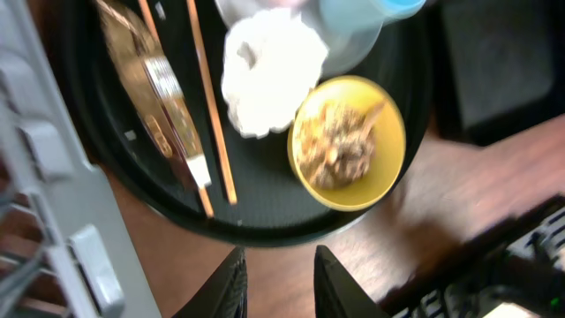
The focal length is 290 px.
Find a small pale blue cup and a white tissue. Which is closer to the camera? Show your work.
Small pale blue cup: at (350, 16), depth ~ 26.0 cm
White tissue: at (275, 53), depth ~ 23.3 cm
Depths: 23.3 < 26.0
Closer to the camera: white tissue
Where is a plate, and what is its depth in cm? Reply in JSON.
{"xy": [350, 47], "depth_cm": 30.7}
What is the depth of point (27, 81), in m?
0.177
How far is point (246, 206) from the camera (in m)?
0.282
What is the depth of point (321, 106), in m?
0.293
